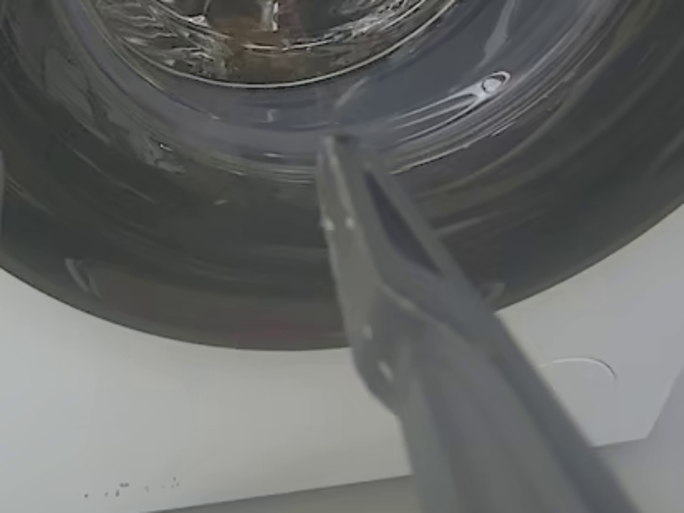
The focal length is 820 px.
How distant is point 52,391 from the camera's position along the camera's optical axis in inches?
20.74

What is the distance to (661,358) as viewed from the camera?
2.267ft

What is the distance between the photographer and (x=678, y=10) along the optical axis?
1.433ft

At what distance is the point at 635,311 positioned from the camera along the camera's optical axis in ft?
2.105

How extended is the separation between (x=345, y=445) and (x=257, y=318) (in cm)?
21.2

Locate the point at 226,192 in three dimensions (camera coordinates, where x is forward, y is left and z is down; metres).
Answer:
(0.446, 0.063, -0.035)

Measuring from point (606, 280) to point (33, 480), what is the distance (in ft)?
1.391

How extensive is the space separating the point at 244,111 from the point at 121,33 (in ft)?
0.287

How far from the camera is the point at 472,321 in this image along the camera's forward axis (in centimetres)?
7.8

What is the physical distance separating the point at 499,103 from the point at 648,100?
0.248 feet

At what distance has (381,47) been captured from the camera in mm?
482

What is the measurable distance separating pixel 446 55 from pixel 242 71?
0.392 ft

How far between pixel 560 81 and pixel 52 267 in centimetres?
29.3

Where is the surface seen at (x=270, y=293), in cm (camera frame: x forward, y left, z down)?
(47.3, 4.1, 2.1)

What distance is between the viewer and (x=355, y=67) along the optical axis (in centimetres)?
48.2

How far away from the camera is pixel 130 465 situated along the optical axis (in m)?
0.601

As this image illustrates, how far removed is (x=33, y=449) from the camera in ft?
1.836

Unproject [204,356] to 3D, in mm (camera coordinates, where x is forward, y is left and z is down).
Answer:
(542, 90, 65)
